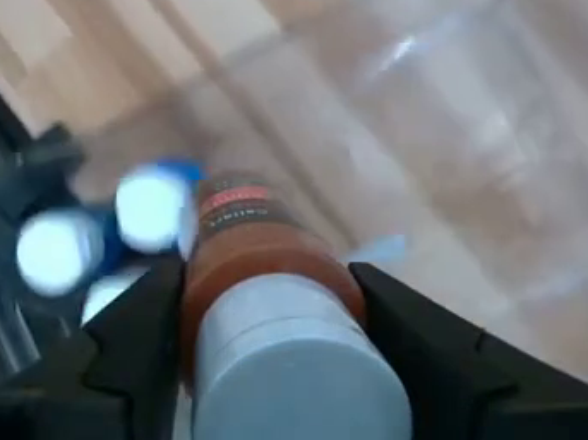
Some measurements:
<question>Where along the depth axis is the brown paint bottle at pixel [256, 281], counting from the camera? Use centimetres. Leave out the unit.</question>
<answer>8.1</answer>
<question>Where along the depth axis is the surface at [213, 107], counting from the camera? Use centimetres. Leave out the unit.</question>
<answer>28.6</answer>
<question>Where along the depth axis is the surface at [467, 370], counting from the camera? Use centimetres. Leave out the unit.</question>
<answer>7.0</answer>
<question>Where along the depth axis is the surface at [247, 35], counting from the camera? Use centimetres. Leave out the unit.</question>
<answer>28.2</answer>
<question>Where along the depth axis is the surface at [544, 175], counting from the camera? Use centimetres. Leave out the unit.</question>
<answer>28.6</answer>
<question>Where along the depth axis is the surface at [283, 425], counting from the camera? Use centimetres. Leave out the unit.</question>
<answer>6.7</answer>
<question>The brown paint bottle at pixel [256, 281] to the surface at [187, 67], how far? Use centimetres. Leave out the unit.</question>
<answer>22.7</answer>
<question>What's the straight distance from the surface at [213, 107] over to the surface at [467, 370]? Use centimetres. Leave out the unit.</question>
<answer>23.8</answer>
